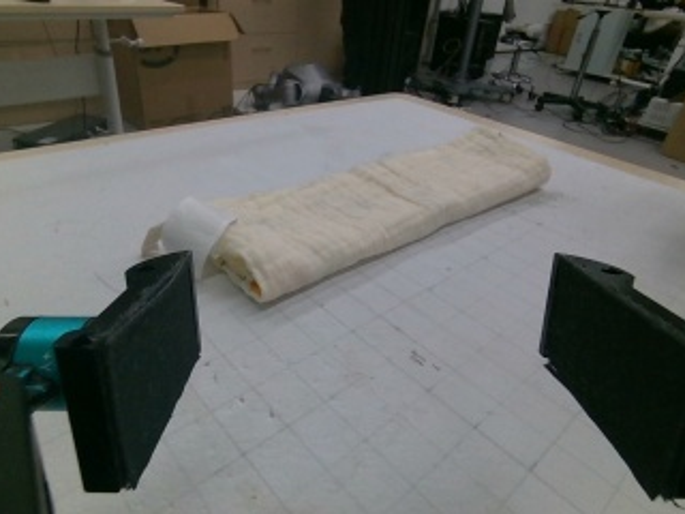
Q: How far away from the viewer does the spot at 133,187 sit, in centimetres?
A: Somewhere near 34.1 centimetres.
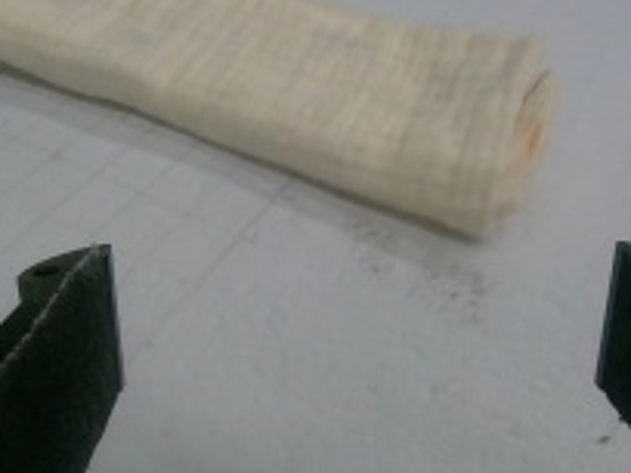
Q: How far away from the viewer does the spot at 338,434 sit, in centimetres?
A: Somewhere near 16.5 centimetres.
